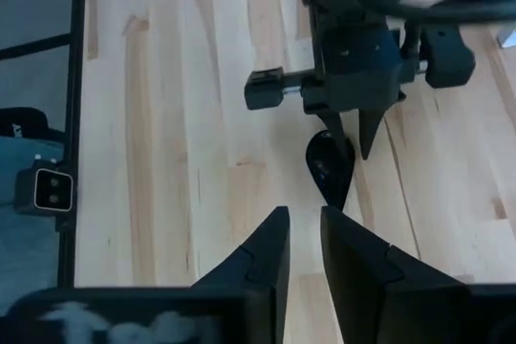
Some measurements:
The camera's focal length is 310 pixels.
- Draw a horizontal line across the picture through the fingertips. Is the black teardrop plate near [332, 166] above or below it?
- Above.
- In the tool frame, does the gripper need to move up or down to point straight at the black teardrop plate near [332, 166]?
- Down.
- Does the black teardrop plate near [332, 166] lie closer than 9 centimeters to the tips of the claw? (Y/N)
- N.
